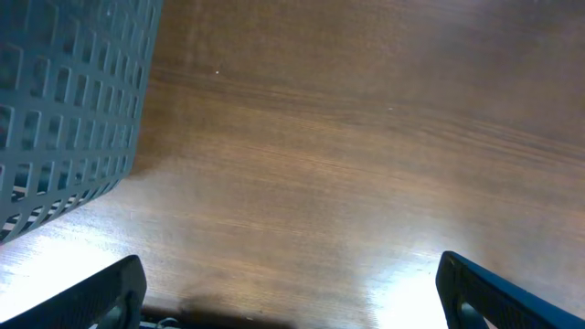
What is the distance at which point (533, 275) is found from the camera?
17.49 inches

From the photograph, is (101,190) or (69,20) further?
(101,190)

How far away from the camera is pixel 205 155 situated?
0.418 metres

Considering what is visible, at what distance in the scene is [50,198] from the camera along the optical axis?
0.238 m

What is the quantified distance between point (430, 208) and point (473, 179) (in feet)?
0.249

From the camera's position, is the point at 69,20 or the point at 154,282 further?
the point at 154,282

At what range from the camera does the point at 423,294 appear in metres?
0.439

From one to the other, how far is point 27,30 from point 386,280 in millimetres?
467

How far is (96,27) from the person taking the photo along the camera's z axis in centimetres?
25.1

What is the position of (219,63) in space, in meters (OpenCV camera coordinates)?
(-0.104, -0.142, 0.413)

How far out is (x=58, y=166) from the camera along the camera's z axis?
24.1cm

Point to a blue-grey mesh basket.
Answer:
(64, 110)

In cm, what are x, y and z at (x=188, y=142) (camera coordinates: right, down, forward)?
(-14.8, -3.3, 41.6)

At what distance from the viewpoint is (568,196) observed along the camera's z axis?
440mm

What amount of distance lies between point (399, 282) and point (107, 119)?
43.6 centimetres

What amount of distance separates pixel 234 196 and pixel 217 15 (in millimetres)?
255

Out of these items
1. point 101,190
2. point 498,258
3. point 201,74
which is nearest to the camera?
point 101,190

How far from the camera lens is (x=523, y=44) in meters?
0.427
